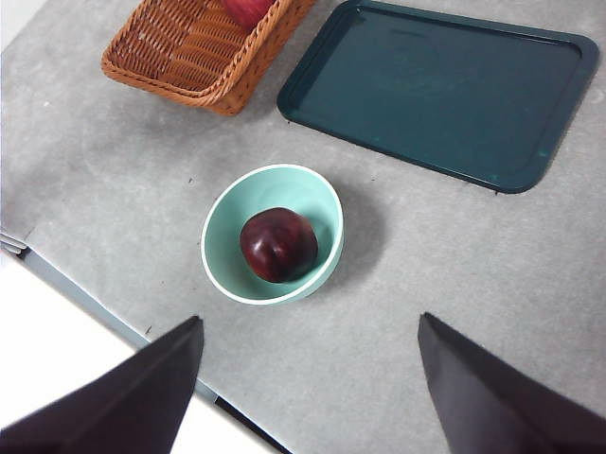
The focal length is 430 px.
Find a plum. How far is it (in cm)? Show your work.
Location: (276, 244)
Opposite edges: (264, 211), (294, 280)
Span in pixels = √((294 - 264)² + (280 - 211)²) = 75 px
True span ≈ 6.1 cm
Distance from the camera = focal length × true span / span in pixels = 430 × 6.1 / 75 = 35.0 cm
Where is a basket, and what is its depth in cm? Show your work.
Location: (194, 48)
Opposite edges: (101, 57), (276, 57)
Span in pixels = 276 - 101 = 175 px
True span ≈ 19.8 cm
Distance from the camera = focal length × true span / span in pixels = 430 × 19.8 / 175 = 48.7 cm
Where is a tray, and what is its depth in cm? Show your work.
Location: (445, 85)
Opposite edges: (313, 38), (569, 124)
Span in pixels = √((569 - 313)² + (124 - 38)²) = 270 px
True span ≈ 27.2 cm
Distance from the camera = focal length × true span / span in pixels = 430 × 27.2 / 270 = 43.3 cm
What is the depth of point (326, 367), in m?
0.335
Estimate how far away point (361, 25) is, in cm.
46.4
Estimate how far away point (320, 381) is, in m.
0.332
